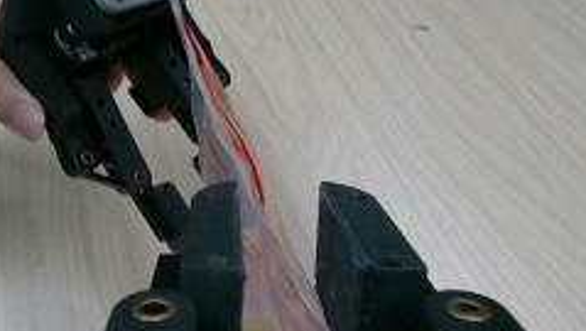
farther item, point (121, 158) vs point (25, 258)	Point (25, 258).
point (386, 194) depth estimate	36 cm.
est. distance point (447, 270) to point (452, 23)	25 cm.
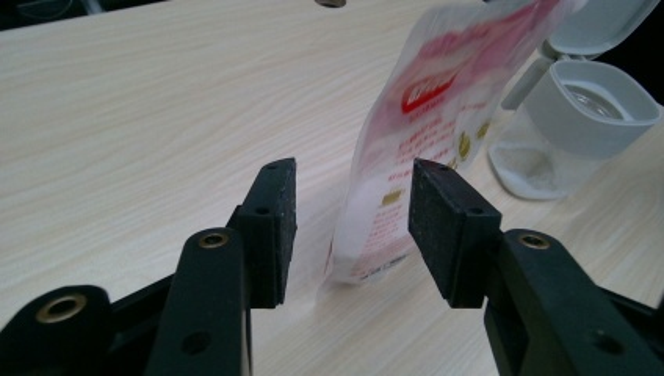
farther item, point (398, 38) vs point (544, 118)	Point (398, 38).
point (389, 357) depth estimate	22 cm.
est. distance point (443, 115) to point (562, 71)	21 cm.
